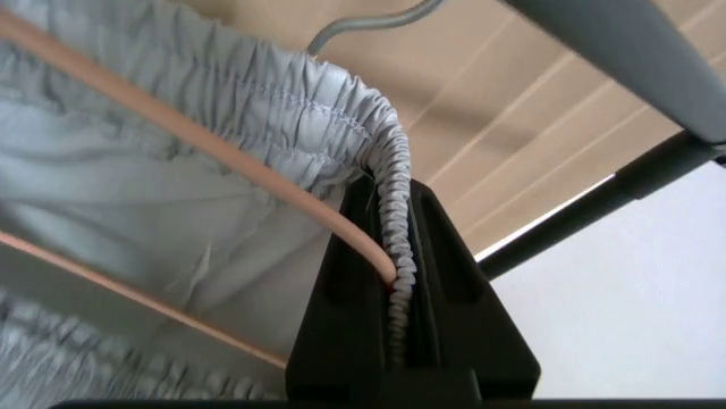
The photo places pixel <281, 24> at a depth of 30 cm.
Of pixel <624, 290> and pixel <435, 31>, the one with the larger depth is pixel <624, 290>.
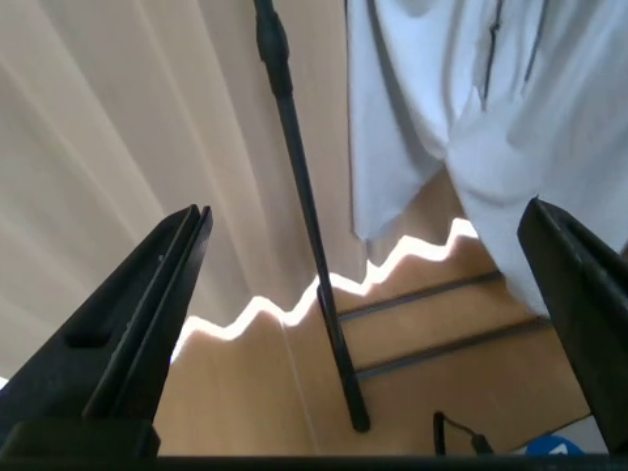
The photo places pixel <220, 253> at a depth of 104 cm.
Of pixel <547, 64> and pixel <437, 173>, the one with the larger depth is pixel <437, 173>.
